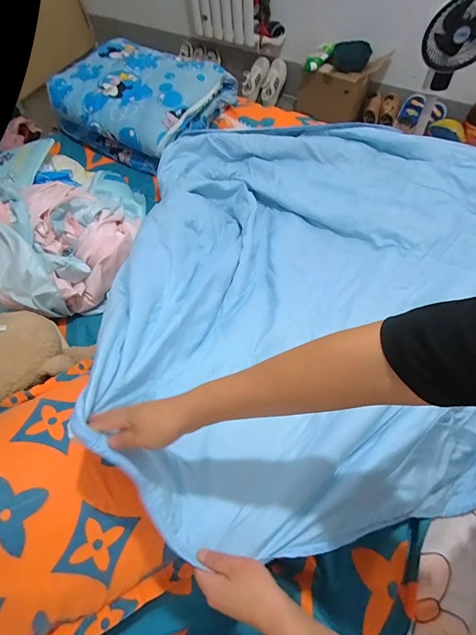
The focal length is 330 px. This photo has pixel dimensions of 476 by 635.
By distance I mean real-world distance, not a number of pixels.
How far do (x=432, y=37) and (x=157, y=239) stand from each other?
4.197ft

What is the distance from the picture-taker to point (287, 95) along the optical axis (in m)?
2.123

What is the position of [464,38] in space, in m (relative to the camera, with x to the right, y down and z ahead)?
(0.776, -0.957, 1.124)

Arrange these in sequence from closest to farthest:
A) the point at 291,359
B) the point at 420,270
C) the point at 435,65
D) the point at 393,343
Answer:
the point at 393,343 < the point at 291,359 < the point at 420,270 < the point at 435,65

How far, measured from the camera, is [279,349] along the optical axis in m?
0.722

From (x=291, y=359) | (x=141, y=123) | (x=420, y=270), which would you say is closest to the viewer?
(x=291, y=359)

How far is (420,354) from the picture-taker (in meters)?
0.232

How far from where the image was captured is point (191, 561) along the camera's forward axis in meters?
0.389

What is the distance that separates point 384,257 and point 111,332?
2.395 ft

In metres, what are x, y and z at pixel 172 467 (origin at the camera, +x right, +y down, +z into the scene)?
(-0.096, 0.221, 0.482)

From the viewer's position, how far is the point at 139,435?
0.351 meters

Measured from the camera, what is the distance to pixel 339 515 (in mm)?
456

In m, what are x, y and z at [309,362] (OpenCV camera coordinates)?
(0.060, 0.038, 0.275)

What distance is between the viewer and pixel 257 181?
1017mm

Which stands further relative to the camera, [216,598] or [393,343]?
[216,598]

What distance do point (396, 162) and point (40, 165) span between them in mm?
1134

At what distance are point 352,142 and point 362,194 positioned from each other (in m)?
0.217

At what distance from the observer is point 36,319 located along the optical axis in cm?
73.0

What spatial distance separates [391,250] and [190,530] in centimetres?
81.7

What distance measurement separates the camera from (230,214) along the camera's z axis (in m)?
0.996

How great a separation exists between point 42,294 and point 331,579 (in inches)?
33.39

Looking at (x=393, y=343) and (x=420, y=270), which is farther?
(x=420, y=270)

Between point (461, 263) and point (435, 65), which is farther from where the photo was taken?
point (435, 65)
